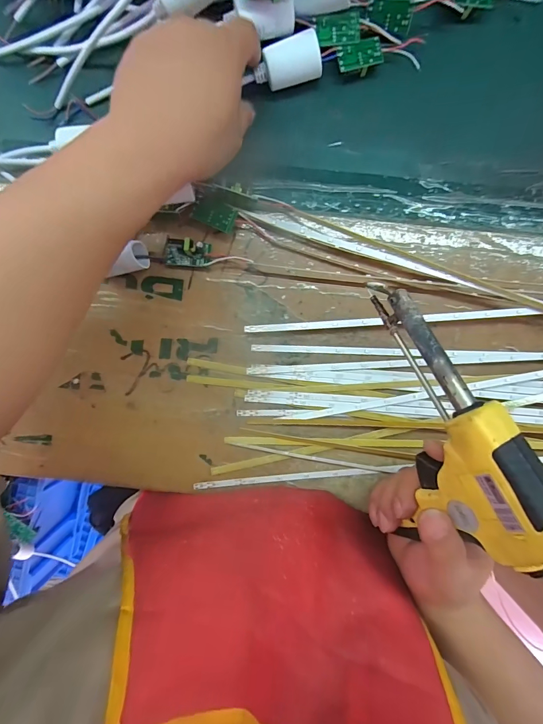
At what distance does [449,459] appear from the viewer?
0.218 metres

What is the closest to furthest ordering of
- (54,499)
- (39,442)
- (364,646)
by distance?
1. (364,646)
2. (39,442)
3. (54,499)

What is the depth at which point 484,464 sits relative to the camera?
0.642 feet

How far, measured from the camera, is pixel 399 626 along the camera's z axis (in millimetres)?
248

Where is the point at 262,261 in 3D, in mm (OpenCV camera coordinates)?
(-8, -89, 307)

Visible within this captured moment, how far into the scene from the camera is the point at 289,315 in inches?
12.23

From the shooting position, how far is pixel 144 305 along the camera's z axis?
1.026ft

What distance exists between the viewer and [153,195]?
0.217 meters

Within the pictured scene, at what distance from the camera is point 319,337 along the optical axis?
31.2 cm

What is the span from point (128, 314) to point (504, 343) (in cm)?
33.5

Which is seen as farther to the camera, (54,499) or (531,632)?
(531,632)

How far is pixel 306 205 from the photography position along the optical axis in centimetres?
30.8

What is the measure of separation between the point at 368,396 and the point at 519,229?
194mm

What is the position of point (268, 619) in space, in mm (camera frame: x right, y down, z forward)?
(-2, 143, 194)

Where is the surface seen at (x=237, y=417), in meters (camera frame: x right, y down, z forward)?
(-0.032, 0.050, 0.317)

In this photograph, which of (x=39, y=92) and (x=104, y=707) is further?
(x=39, y=92)

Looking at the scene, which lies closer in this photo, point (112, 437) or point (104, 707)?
point (104, 707)

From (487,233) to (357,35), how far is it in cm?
19.4

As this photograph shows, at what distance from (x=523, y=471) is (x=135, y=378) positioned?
11.55 inches

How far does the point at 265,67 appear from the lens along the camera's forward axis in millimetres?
282

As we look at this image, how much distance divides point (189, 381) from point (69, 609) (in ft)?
0.575

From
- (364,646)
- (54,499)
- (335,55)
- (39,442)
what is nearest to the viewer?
(364,646)

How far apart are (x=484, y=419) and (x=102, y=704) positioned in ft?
0.778
